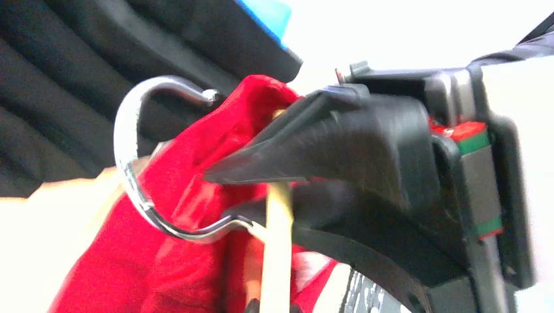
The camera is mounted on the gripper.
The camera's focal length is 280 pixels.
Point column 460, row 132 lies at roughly 6.4cm from the camera.
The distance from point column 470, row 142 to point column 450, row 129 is 0.5cm.
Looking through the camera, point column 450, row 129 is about 6.4cm away.
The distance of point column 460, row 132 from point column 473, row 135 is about 0.3cm.
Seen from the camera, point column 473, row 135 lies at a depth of 6.3cm.
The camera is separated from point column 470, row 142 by 6.3cm.
